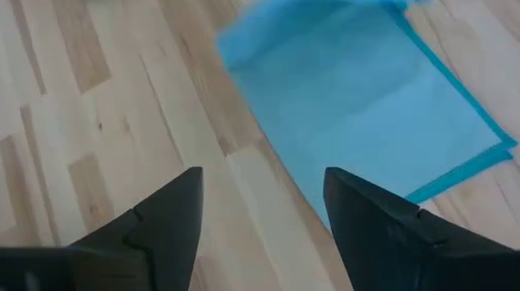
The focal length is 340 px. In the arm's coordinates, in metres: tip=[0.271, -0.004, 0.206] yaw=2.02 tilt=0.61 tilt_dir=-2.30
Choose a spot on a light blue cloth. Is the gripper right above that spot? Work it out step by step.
Light blue cloth: at (362, 105)
Going straight down, the gripper lands at: (304, 186)
Error right in the picture ≈ 0.057 m
Error up in the picture ≈ 0.076 m
Picture right, in the arm's axes = (cos(yaw), sin(yaw)) = (cos(2.02), sin(2.02)) = (-0.434, 0.901)
Picture up, in the arm's axes = (-sin(yaw), cos(yaw)) = (-0.901, -0.434)
Move = error right × picture right + error up × picture up = 0.057 × (-0.434, 0.901) + 0.076 × (-0.901, -0.434) = (-0.093, 0.018) m
Goal = tip + move = (0.271, -0.004) + (-0.093, 0.018) = (0.178, 0.014) m
Length of the move = √((-0.093)² + 0.018²) = 0.095 m
Lined up (within 0.02 m)? 0.095 ≥ 0.02, so no
